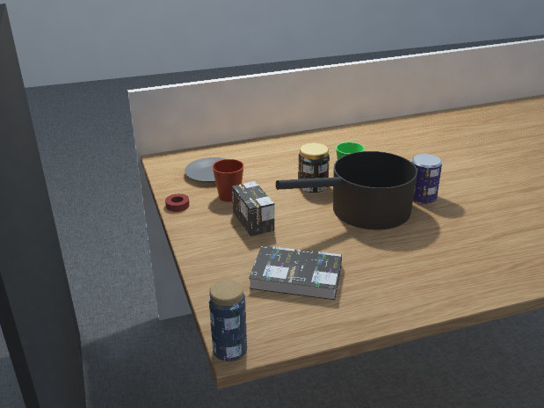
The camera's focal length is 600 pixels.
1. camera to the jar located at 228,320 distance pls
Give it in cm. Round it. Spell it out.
one hundred two centimetres
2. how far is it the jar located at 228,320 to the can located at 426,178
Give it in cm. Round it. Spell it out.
seventy-two centimetres
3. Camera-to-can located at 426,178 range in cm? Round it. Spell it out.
one hundred fifty-one centimetres
